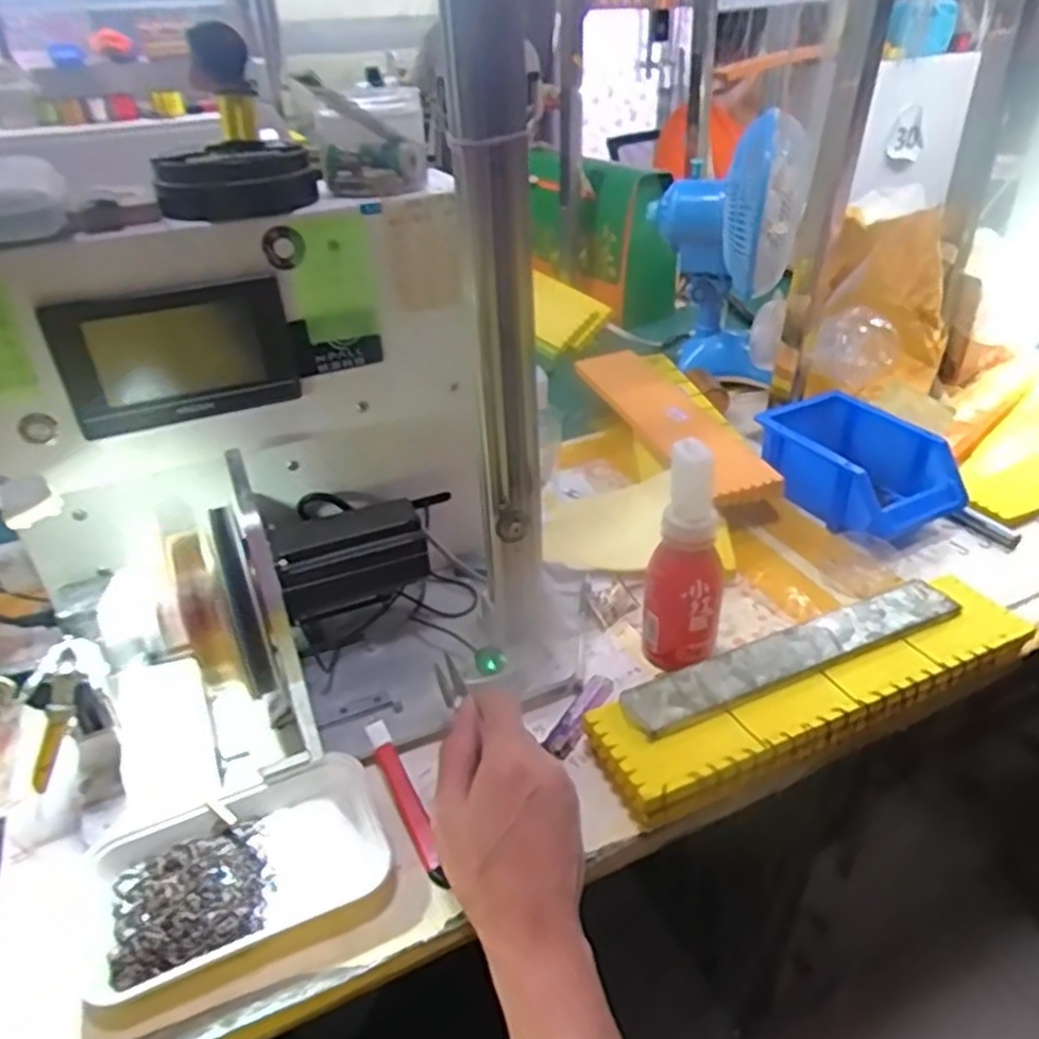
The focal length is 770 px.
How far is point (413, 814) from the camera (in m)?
0.516
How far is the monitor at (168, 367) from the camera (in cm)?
50.7
